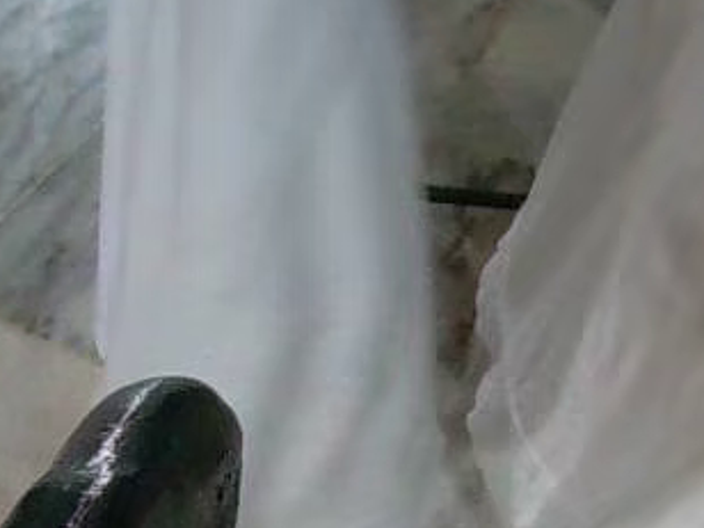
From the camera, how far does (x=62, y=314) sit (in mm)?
888

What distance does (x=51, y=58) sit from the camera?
109.5 cm

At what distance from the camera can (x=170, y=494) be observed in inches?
3.20

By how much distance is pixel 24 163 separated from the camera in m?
0.998

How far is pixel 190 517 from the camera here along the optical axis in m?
0.085

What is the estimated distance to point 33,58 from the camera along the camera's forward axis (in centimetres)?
109.2

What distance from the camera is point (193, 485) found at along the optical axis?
3.40 inches

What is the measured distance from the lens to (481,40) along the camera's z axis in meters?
1.165

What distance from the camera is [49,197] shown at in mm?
972
